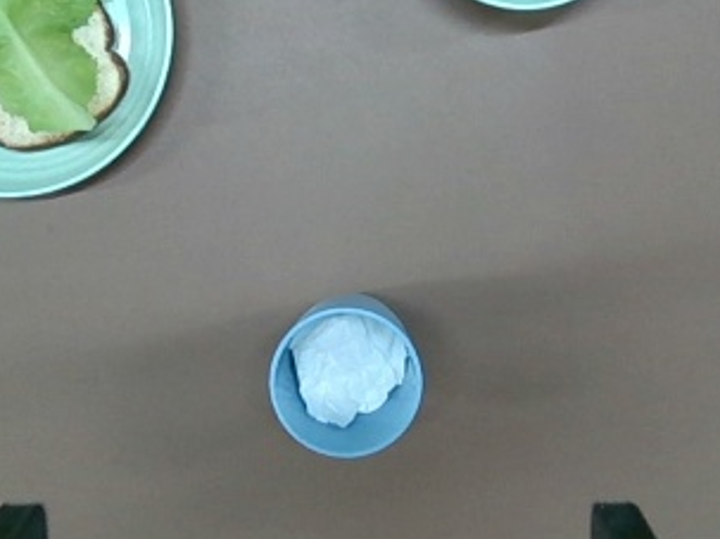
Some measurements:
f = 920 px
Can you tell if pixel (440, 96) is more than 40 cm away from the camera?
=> yes
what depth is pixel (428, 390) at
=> 59.1 cm
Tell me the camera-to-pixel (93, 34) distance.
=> 54.5 cm
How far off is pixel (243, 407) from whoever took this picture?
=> 59.5 cm
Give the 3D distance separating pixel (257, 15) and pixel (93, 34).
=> 9.9 cm
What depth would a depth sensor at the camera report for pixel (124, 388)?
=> 59.4 cm
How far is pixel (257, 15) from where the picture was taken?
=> 55.6 cm
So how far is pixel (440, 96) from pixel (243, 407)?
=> 23.2 cm
